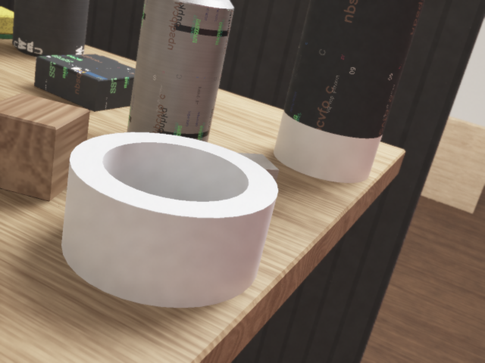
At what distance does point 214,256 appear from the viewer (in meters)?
0.26

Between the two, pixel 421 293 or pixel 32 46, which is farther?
pixel 421 293

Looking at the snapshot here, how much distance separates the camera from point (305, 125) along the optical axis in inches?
18.00

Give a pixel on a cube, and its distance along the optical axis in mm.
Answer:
[39,144], 318 mm

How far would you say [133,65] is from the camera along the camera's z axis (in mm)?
709

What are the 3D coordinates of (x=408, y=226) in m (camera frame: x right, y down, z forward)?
(0.266, 0.072, 0.901)

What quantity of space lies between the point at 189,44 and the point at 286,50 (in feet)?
1.78

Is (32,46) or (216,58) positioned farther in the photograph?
(32,46)

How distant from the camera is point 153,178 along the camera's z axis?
33.1 cm

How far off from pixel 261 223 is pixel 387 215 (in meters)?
0.68

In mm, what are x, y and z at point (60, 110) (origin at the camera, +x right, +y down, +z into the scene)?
(-111, -43, 341)

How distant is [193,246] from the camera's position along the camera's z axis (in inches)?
9.84

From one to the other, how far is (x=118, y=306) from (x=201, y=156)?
107 millimetres

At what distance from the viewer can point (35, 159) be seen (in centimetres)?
32.2

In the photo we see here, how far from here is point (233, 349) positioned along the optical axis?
0.27 m

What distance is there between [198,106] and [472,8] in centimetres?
53.6

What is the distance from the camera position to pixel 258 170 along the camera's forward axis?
313mm

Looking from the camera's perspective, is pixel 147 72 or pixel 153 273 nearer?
pixel 153 273
